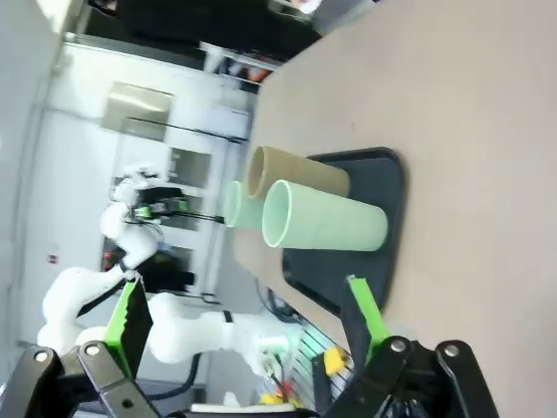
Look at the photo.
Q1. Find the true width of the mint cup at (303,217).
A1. 7.2 centimetres

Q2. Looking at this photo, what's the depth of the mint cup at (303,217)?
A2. 42.9 centimetres

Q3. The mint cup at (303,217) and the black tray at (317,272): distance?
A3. 24.8 centimetres

